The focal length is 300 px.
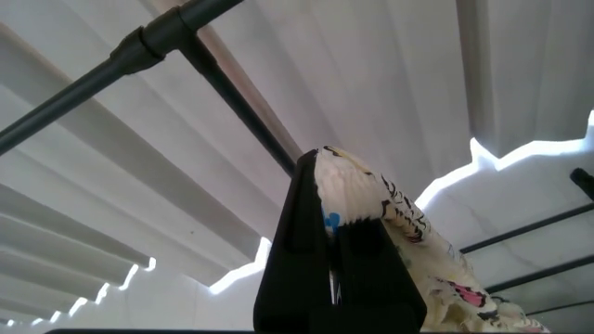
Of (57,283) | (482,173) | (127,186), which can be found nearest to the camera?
(127,186)

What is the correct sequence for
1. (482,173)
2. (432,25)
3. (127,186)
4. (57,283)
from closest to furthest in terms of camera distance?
(432,25) < (127,186) < (482,173) < (57,283)

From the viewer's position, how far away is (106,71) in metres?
0.262

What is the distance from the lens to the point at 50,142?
0.787 m

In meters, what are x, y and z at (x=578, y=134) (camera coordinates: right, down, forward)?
(0.987, -0.119, 1.037)

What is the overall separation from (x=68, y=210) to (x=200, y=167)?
46.1 cm

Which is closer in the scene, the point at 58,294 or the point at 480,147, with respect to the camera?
the point at 480,147

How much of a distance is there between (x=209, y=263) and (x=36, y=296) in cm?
103.2

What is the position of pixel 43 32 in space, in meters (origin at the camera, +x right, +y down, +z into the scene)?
(-0.531, -0.288, 0.631)

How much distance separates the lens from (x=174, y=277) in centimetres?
156.4

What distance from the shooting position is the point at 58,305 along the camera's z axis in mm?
1693

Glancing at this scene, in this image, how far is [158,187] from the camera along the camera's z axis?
3.252ft

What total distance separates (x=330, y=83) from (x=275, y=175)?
39.6cm

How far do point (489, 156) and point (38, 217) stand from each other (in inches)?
70.48

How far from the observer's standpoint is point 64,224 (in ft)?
4.149

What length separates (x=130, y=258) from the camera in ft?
5.082

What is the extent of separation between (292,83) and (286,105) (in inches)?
2.79

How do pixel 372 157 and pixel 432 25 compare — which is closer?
pixel 432 25

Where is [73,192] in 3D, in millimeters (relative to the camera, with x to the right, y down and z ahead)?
(-685, 75, 927)

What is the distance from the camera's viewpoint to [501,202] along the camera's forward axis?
1.082 meters

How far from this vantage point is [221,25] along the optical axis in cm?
68.5

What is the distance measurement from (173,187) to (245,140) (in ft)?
1.020

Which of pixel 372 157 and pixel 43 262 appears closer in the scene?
pixel 372 157
